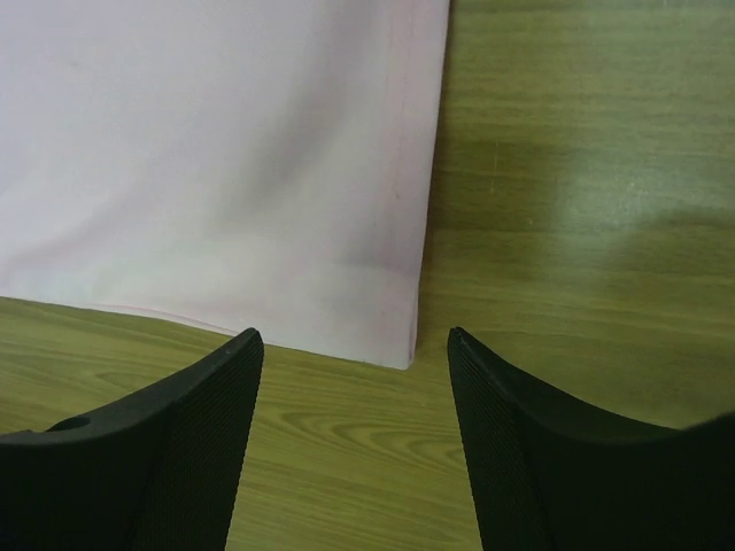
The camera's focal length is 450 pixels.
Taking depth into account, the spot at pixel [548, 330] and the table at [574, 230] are 4.3 centimetres apart.
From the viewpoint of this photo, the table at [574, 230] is 15.3 centimetres away.
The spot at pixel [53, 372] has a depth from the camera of 29.2 centimetres.
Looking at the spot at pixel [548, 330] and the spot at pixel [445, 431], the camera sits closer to the spot at pixel [548, 330].
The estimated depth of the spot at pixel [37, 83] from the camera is 18.1 centimetres.
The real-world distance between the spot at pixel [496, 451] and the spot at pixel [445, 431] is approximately 13.8 centimetres.
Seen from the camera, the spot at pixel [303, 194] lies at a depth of 17.4 centimetres.
